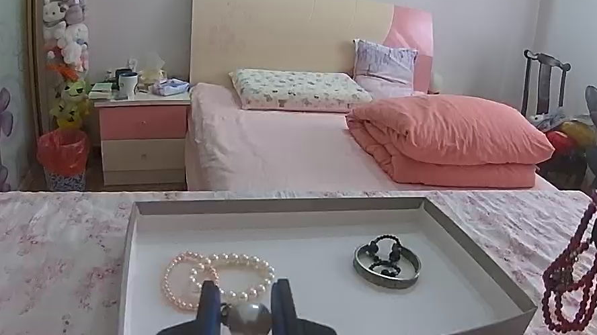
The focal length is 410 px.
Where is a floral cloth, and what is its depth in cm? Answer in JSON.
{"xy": [264, 89], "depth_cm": 187.1}
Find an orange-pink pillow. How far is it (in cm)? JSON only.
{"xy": [432, 129], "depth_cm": 122.9}
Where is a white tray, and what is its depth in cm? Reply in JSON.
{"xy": [462, 307], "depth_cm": 32.4}
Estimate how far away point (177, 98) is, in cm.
195.0
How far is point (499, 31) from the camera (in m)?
2.42
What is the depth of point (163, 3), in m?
2.02
